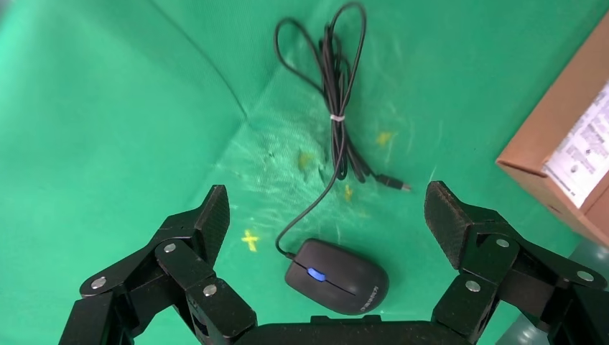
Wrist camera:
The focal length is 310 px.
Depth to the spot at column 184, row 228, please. ~110 millimeters
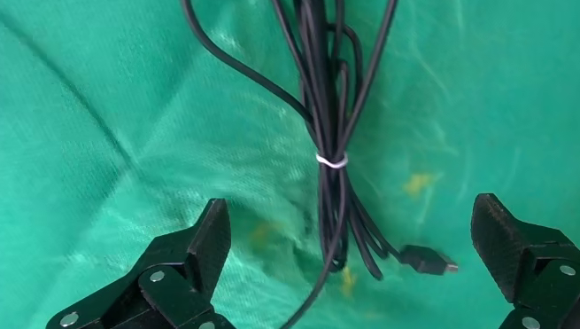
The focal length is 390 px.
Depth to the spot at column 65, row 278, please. ~148 millimeters
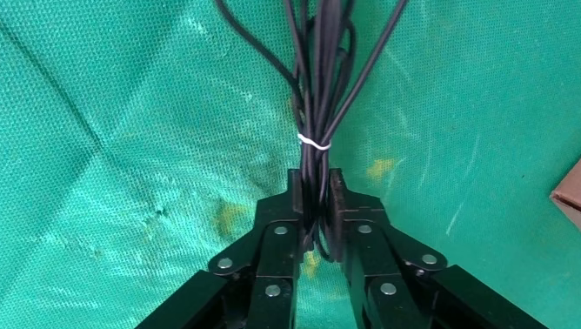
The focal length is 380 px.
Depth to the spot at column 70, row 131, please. ~128 millimeters
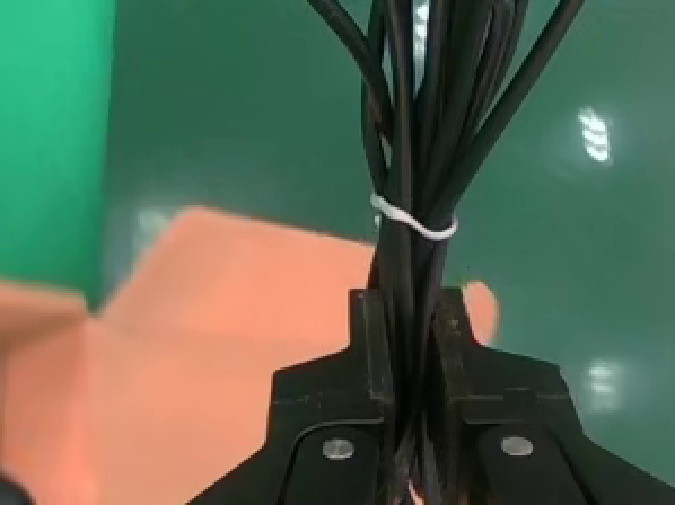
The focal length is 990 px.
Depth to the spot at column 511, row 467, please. ~108 millimeters
